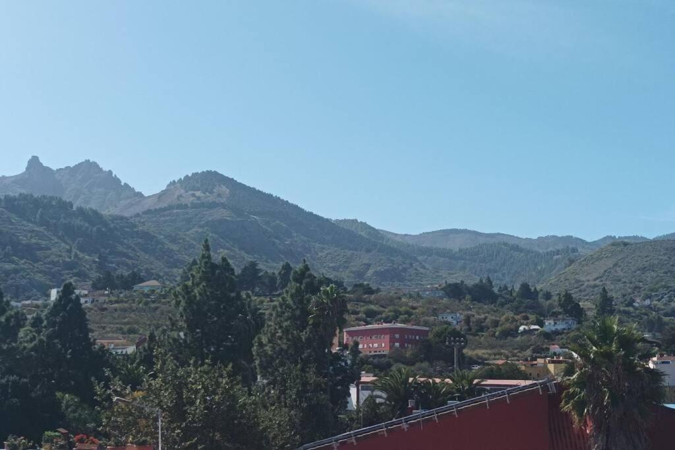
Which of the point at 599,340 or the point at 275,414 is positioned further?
the point at 275,414

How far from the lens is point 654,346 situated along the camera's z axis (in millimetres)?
42188

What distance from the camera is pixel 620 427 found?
36.6 meters

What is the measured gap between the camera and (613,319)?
39.0 meters

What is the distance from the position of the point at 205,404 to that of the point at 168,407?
1624 millimetres

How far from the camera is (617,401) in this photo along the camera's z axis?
3659 centimetres

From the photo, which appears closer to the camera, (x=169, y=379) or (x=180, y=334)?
(x=169, y=379)

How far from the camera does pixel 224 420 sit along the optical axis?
40.7 metres

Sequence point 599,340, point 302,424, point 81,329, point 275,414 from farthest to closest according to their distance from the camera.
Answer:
point 81,329
point 302,424
point 275,414
point 599,340

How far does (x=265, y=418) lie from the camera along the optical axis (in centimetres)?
4569

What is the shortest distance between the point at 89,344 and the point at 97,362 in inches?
80.1

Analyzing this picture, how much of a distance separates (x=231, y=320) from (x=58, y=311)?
1682 centimetres

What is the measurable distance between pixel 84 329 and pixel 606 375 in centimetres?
5190

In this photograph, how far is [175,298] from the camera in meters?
72.4

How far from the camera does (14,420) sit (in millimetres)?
65562

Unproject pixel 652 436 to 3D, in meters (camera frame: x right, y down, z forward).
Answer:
(13.62, 9.14, 39.22)

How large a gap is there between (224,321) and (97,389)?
1045 inches

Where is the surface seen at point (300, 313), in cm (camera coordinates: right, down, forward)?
(-278, 675, 6894)

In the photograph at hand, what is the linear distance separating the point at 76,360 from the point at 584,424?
158 ft

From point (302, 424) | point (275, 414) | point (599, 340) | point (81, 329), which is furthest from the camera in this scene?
point (81, 329)

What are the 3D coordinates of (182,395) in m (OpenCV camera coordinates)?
(-6.91, 7.64, 40.62)

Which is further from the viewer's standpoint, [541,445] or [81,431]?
[81,431]

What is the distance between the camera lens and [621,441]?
36.5 metres
